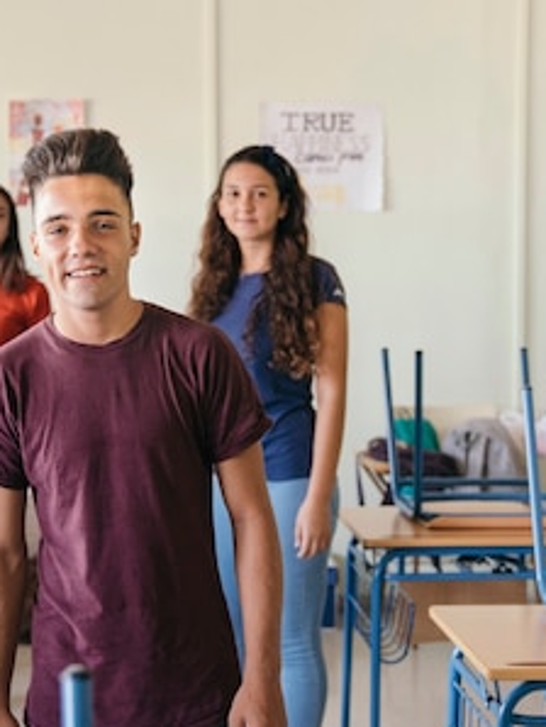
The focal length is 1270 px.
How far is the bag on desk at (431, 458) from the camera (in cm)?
423.6
